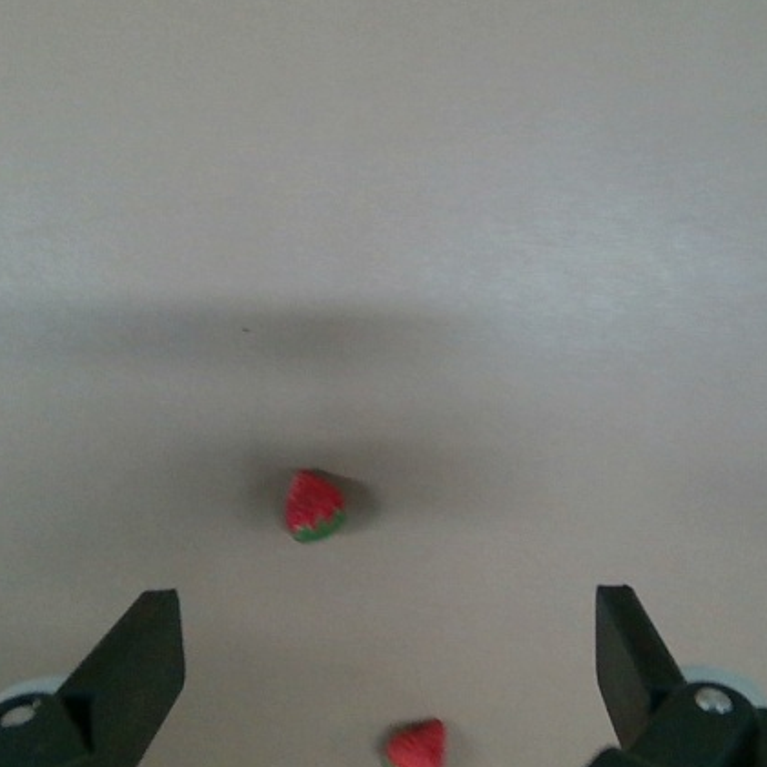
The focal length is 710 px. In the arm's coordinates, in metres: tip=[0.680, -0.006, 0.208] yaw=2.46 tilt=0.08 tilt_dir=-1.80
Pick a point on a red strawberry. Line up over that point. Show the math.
Red strawberry: at (316, 512)
Going straight down, the gripper lands at: (427, 436)
Gap right in the picture ≈ -0.059 m
Gap up in the picture ≈ -0.039 m
Picture right, in the arm's axes = (cos(yaw), sin(yaw)) = (cos(2.46), sin(2.46)) = (-0.777, 0.630)
Picture up, in the arm's axes = (-sin(yaw), cos(yaw)) = (-0.630, -0.777)
Move = gap right × picture right + gap up × picture up = -0.059 × (-0.777, 0.630) + (-0.039) × (-0.630, -0.777) = (0.070, -0.007) m
New position = tip + move = (0.680, -0.006) + (0.070, -0.007) = (0.750, -0.013) m
Distance to move = √(0.070² + (-0.007)²) = 0.070 m
Lined up before moving (within 0.02 m)? 0.070 ≥ 0.02, so no
